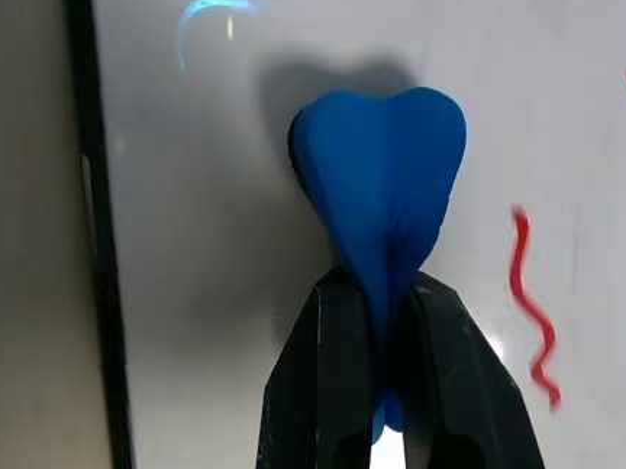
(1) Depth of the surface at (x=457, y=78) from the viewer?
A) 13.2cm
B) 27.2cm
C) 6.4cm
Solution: A
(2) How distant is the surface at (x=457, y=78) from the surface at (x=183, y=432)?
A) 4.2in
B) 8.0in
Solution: A
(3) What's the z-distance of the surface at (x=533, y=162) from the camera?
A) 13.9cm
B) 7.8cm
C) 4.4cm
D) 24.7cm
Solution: A
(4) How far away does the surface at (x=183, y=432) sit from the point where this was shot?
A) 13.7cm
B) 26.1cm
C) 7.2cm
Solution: A
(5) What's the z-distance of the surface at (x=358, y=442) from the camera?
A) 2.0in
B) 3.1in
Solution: B
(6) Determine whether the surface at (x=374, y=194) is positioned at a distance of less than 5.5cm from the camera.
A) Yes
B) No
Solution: B
